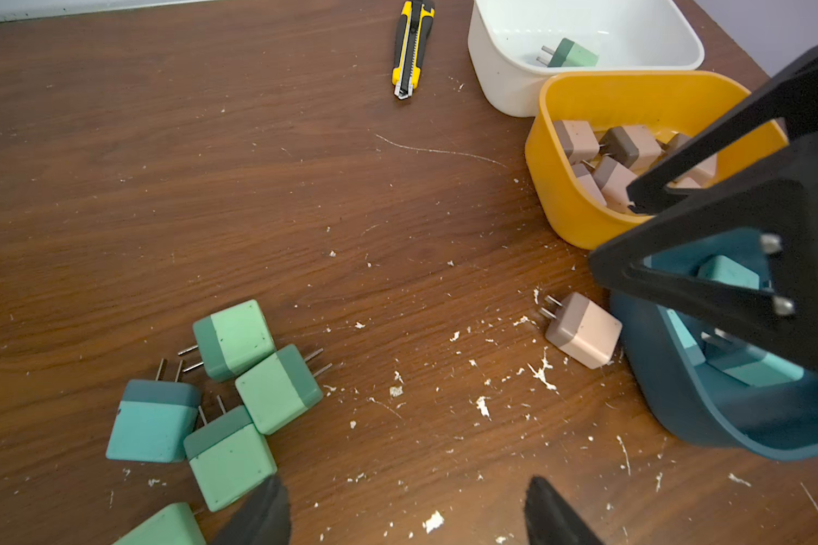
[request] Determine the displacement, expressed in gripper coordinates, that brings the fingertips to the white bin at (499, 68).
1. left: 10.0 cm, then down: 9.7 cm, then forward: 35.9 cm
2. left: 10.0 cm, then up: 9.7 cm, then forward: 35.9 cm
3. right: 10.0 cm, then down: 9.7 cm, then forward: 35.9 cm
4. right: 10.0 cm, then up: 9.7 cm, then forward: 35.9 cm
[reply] 4
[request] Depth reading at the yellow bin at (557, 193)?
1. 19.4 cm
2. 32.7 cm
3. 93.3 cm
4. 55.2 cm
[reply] 2
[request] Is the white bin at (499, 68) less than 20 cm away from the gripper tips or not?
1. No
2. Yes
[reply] 1
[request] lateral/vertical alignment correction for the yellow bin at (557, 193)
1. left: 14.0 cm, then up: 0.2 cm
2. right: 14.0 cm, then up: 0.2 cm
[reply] 2
